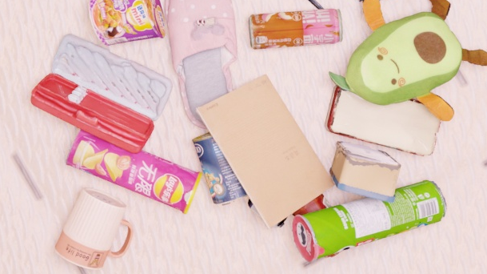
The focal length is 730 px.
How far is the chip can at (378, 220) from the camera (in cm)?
113.0
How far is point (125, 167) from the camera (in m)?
1.148
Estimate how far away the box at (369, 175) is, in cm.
111.6
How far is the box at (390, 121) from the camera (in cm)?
116.9
